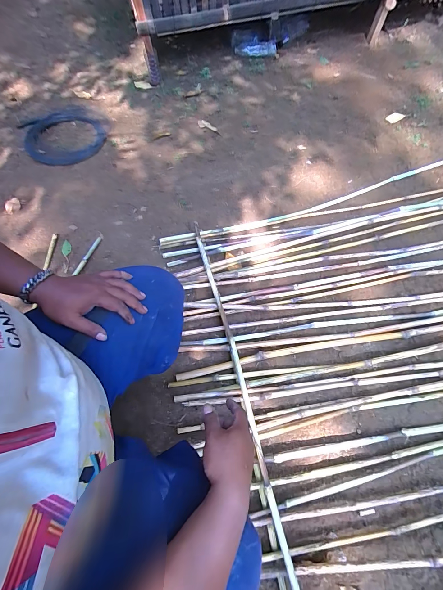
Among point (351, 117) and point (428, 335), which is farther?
point (351, 117)

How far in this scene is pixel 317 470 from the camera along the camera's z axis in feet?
2.264

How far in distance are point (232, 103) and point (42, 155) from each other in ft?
3.126

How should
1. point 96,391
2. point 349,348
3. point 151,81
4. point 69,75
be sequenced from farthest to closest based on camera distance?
point 69,75, point 151,81, point 349,348, point 96,391

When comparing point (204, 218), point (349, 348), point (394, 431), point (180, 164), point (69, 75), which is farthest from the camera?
point (69, 75)

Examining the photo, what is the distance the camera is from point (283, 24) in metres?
1.463

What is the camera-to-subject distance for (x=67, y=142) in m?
1.334

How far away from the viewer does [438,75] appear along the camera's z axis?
138.9 cm

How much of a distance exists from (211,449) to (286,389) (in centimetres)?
42.7

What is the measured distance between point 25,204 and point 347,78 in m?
1.637

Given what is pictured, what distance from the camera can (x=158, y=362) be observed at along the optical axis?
573mm

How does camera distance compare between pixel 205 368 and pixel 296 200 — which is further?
pixel 296 200

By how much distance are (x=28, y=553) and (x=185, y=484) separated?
23.1 centimetres

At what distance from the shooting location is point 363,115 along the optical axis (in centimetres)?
126.9

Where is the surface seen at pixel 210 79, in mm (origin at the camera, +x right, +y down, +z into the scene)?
(-58, -1141, 1463)

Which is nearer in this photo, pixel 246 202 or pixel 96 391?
pixel 96 391

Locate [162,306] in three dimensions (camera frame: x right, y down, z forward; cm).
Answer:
(-12.0, 2.3, 55.5)

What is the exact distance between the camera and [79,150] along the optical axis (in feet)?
4.245

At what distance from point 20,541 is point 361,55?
84.94 inches

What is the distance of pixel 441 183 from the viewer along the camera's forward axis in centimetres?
110.6

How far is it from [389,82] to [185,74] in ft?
3.449

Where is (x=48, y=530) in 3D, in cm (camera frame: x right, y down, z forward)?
(-13.7, 18.8, 21.8)

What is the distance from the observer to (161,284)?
22.48 inches
